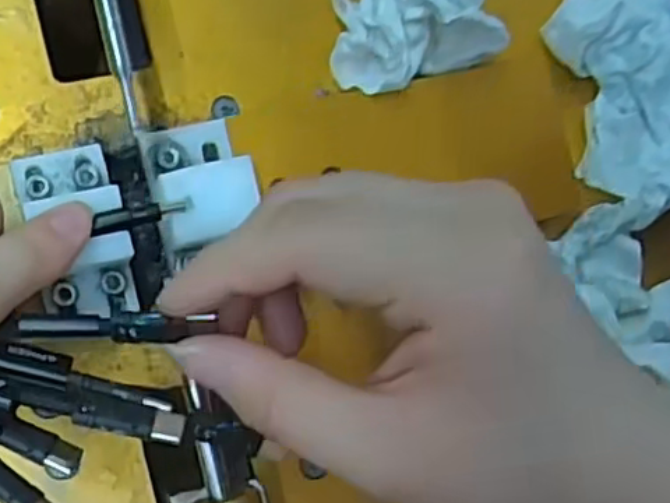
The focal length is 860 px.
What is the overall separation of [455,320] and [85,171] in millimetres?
117

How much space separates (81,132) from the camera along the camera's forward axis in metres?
0.249

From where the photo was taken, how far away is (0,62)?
0.246 meters

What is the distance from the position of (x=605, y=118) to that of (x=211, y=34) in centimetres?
12.7

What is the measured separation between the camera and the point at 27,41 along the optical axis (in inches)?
9.81

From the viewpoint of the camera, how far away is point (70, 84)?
251mm

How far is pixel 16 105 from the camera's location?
245mm

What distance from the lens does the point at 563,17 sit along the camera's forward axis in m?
0.289

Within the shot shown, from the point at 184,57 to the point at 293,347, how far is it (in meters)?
0.106

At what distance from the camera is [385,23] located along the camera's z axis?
27.0 centimetres

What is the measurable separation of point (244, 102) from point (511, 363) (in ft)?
0.440

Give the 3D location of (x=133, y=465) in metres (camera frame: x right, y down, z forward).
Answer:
(-0.058, 0.062, 0.238)

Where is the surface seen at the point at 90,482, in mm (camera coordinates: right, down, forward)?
(-70, 66, 233)

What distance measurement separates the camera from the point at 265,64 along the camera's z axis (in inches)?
10.84

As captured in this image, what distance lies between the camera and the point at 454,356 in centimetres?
17.2

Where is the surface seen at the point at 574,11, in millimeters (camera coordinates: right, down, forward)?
(71, -72, 289)
